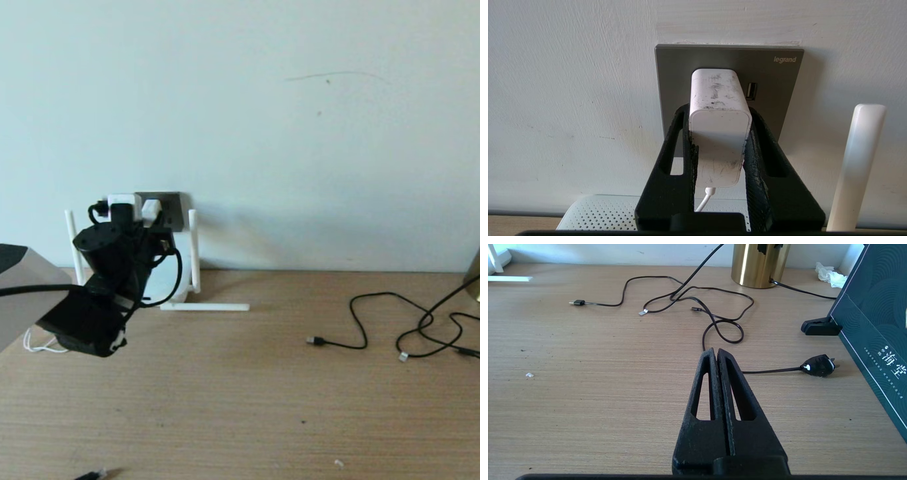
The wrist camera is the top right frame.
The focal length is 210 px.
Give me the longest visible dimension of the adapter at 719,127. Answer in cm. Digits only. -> 6.8
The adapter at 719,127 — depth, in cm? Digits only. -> 9.9
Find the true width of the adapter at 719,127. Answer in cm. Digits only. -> 2.8
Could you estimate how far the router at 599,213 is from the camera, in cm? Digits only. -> 21.3
